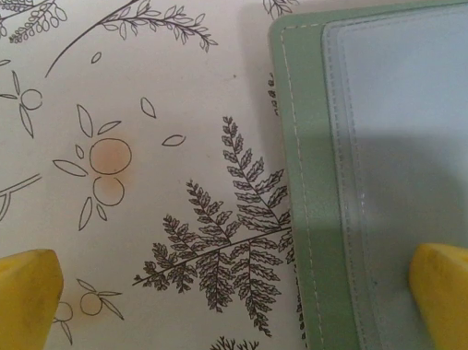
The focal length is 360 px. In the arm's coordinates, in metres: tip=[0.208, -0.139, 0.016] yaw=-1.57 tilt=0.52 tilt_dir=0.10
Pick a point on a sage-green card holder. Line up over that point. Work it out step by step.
Sage-green card holder: pixel (401, 97)
Spot straight below the gripper: (239, 255)
Gap right in the picture ~ 0.043 m
Gap up in the picture ~ 0.042 m
Picture right, in the arm's axes = (cos(yaw), sin(yaw)) = (cos(-1.57), sin(-1.57)) = (0.001, -1.000)
Picture up, in the arm's axes = (-sin(yaw), cos(yaw)) = (1.000, 0.001)
Move = gap right * picture right + gap up * picture up = 0.043 * (0.001, -1.000) + 0.042 * (1.000, 0.001) = (0.042, -0.043) m
Goal = tip + move = (0.208, -0.139) + (0.042, -0.043) = (0.250, -0.182) m
Distance to move = sqrt(0.042**2 + (-0.043)**2) = 0.060 m
Already lined up (within 0.02 m)? 0.060 >= 0.02, so no
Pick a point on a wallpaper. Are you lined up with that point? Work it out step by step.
Wallpaper: pixel (105, 115)
Spot straight below the gripper: (239, 255)
Gap right in the picture ~ -0.039 m
Gap up in the picture ~ 0.040 m
Picture right, in the arm's axes = (cos(yaw), sin(yaw)) = (cos(-1.57), sin(-1.57)) = (0.001, -1.000)
Picture up, in the arm's axes = (-sin(yaw), cos(yaw)) = (1.000, 0.001)
Move = gap right * picture right + gap up * picture up = -0.039 * (0.001, -1.000) + 0.040 * (1.000, 0.001) = (0.040, 0.039) m
Goal = tip + move = (0.208, -0.139) + (0.040, 0.039) = (0.248, -0.100) m
Distance to move = sqrt(0.040**2 + 0.039**2) = 0.056 m
Lined up (within 0.02 m)? 0.056 >= 0.02, so no
